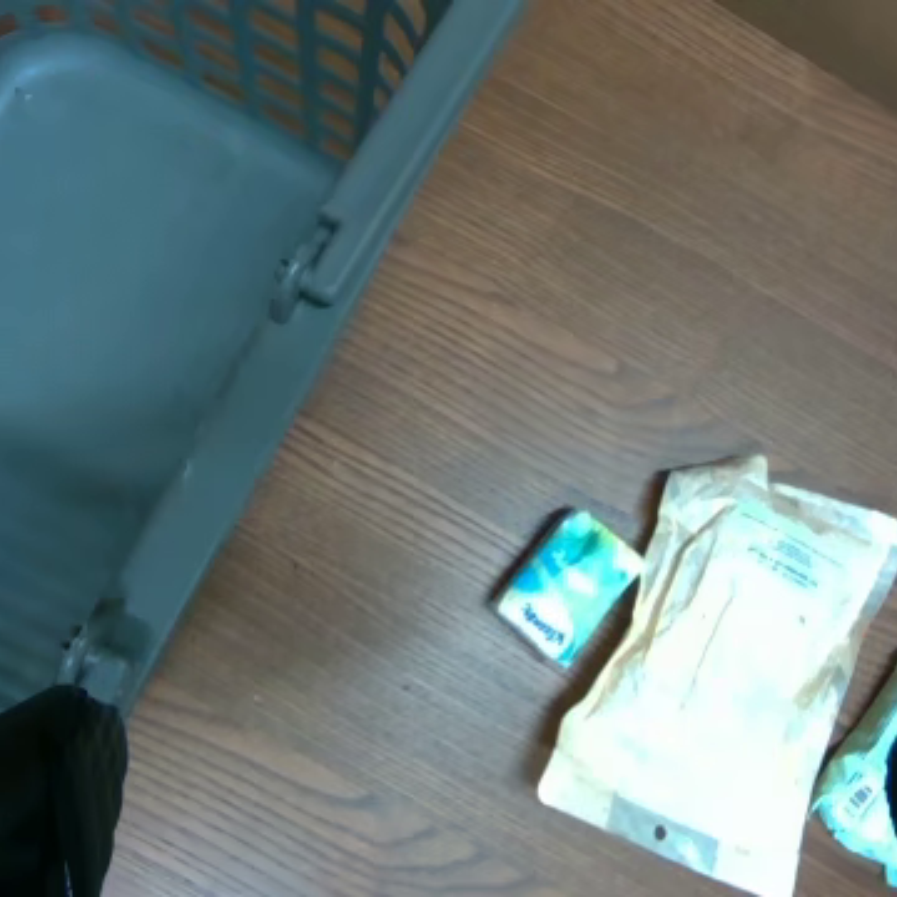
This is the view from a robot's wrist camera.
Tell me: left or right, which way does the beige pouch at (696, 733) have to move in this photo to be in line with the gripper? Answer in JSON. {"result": "left"}
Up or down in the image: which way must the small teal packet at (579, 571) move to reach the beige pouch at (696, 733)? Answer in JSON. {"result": "down"}
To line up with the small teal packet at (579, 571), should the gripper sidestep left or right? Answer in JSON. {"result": "right"}
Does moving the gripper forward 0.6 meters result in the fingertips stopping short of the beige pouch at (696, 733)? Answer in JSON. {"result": false}
